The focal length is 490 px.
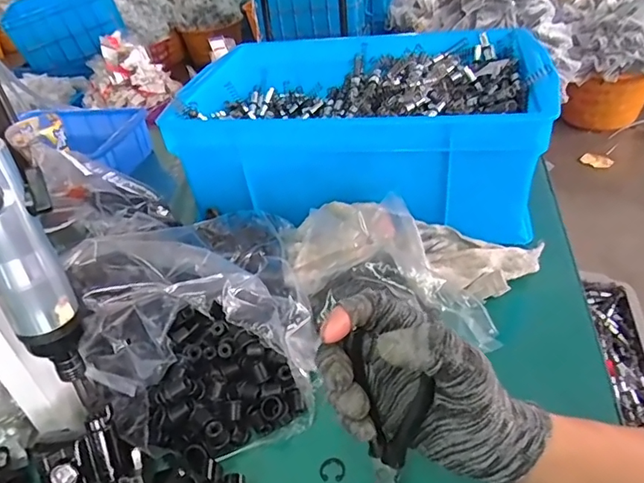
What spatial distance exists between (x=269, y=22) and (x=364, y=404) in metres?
2.627

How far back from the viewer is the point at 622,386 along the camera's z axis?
738mm

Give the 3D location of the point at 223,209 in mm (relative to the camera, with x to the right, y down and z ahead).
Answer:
(-125, -41, 625)

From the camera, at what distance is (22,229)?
0.963ft

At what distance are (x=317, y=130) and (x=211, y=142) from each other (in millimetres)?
126

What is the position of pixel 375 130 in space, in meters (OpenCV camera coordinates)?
(0.058, -0.121, 0.530)

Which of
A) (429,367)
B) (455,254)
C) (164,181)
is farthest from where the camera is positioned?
(164,181)

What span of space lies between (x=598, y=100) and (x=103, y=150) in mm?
2166

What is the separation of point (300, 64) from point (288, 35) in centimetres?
208.5

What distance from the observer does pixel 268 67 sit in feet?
2.522

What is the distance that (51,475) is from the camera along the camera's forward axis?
340 millimetres

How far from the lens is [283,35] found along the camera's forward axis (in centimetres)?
265.8

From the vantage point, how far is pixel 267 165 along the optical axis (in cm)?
57.7

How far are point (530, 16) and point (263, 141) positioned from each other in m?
1.731

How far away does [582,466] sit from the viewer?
11.08 inches

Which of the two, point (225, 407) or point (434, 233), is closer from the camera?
point (225, 407)

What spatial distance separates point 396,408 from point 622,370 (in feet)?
2.012

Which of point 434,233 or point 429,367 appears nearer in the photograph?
point 429,367

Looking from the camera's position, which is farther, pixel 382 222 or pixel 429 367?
pixel 382 222

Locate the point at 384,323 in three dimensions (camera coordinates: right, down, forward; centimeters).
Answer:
(3.9, 5.1, 30.5)

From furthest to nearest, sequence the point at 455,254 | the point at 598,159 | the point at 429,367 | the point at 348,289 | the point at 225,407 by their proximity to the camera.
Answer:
the point at 598,159
the point at 455,254
the point at 348,289
the point at 225,407
the point at 429,367

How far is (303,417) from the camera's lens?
1.365 feet

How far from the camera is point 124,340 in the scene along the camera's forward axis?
404mm
